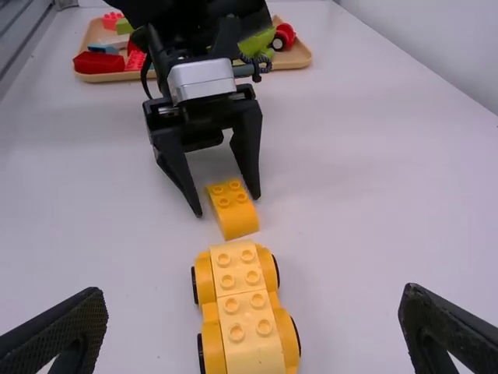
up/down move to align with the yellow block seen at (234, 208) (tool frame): Down 6 cm.
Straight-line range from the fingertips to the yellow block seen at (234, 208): 17 cm.
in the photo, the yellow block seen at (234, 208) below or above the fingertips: Above.
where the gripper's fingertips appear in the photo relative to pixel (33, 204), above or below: Below.
